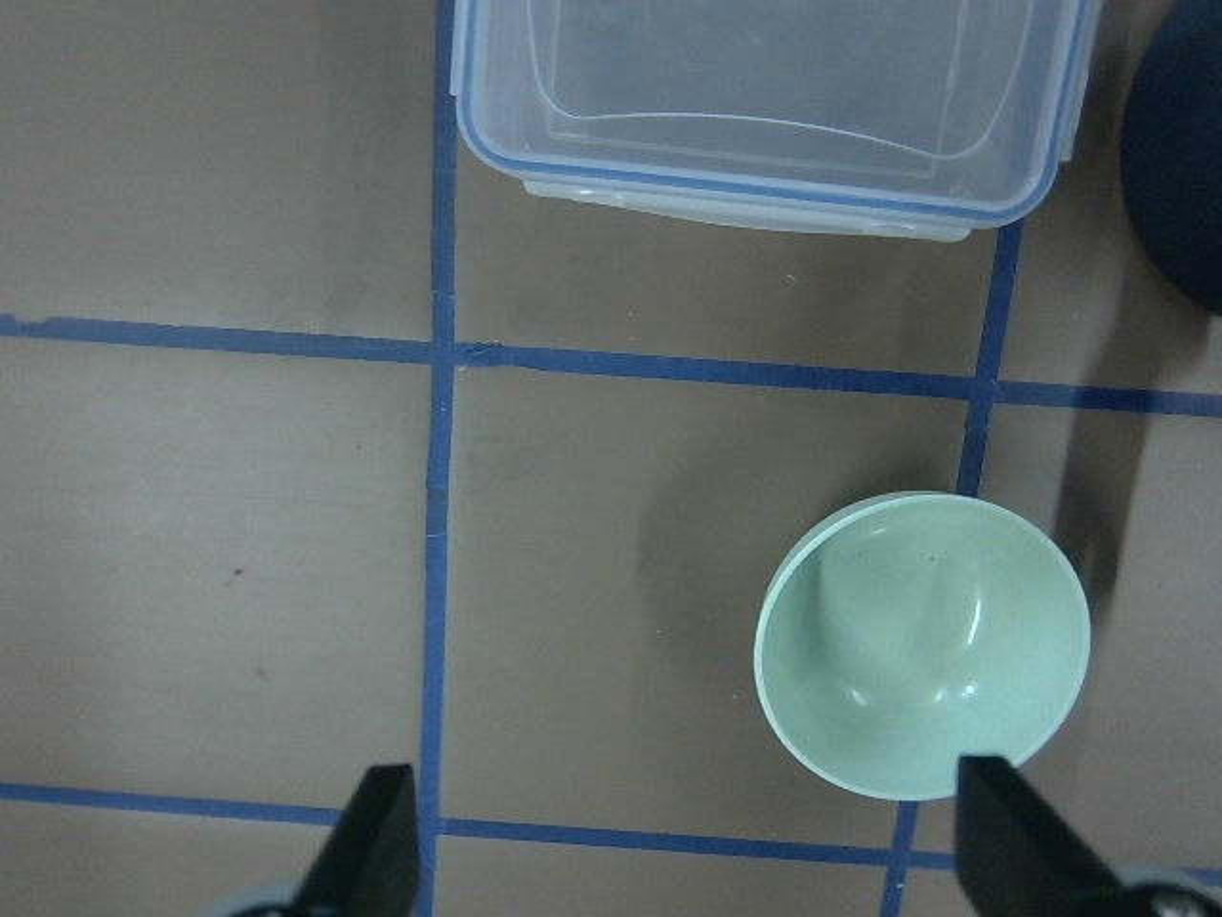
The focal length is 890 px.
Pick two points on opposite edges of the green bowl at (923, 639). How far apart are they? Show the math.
Actual size ≈ 13.3 cm
Edge pixels: (755, 646), (1089, 646)
Apparent size = 1089 - 755 = 334 px
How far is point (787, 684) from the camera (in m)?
0.387
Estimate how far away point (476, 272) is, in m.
0.381
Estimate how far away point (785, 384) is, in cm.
38.9
